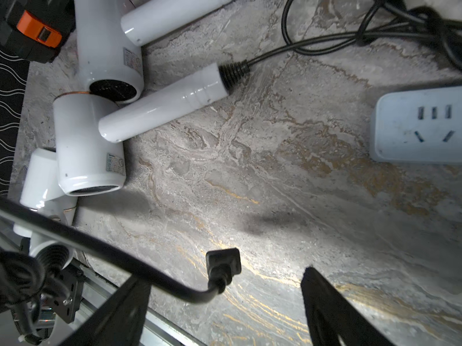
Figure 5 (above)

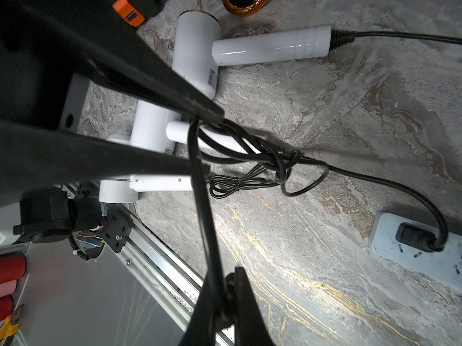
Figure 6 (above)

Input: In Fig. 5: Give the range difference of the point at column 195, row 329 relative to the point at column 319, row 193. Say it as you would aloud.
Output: Four centimetres
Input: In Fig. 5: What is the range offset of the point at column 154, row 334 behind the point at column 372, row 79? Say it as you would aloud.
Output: Seven centimetres
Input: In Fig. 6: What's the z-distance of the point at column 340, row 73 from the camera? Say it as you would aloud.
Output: Twenty-seven centimetres
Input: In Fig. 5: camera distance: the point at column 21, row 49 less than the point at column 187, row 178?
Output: Nope
